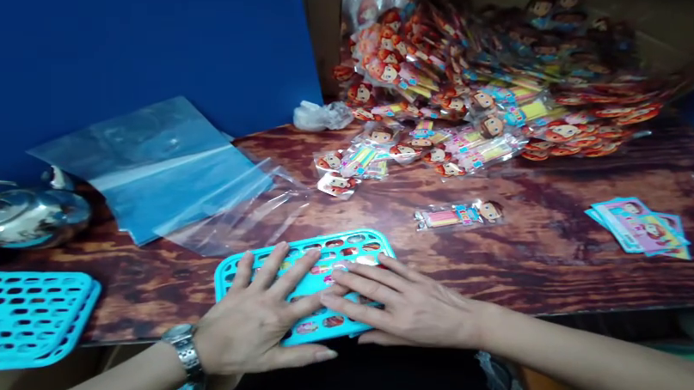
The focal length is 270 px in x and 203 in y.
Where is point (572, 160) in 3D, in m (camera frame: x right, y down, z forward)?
(0.426, -0.085, 0.495)

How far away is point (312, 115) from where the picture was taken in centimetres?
53.1

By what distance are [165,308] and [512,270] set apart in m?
0.508

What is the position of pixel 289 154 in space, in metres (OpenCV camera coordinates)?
(-0.110, -0.105, 0.556)

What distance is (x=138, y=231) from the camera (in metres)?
0.453

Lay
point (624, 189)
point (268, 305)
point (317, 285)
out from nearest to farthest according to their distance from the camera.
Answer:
point (268, 305)
point (317, 285)
point (624, 189)

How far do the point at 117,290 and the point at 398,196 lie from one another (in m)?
0.476

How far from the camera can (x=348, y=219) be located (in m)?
0.452

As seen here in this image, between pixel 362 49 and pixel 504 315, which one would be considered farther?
pixel 362 49

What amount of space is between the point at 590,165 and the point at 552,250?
10.01 inches

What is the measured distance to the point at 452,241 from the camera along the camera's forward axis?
41.0 cm

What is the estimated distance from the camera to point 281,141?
0.584 m

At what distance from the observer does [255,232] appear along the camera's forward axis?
17.56 inches

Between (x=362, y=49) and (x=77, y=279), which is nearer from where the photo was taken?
(x=77, y=279)

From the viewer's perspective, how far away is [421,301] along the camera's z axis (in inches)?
9.32

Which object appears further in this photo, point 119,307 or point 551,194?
point 551,194

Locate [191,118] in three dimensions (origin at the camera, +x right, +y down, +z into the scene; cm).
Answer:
(-26.7, -17.2, 50.5)

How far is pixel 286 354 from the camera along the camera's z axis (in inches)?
8.88

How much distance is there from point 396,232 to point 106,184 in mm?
521

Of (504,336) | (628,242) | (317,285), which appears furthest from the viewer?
(628,242)

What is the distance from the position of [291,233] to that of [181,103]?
342 millimetres

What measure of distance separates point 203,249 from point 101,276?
0.156 metres

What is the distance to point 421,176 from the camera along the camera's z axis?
0.497 metres
